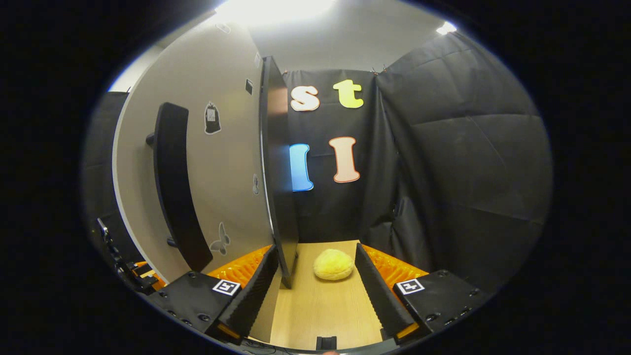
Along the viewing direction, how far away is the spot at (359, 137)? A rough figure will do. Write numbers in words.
Ninety-one centimetres
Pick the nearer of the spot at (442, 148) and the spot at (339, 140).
The spot at (442, 148)
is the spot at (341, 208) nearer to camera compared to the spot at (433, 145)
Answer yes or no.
No
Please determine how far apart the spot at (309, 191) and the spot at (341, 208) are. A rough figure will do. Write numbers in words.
Twenty-three centimetres
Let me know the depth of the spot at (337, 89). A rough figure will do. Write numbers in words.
Eighty-nine centimetres
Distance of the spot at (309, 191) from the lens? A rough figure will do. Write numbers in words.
Ninety-one centimetres
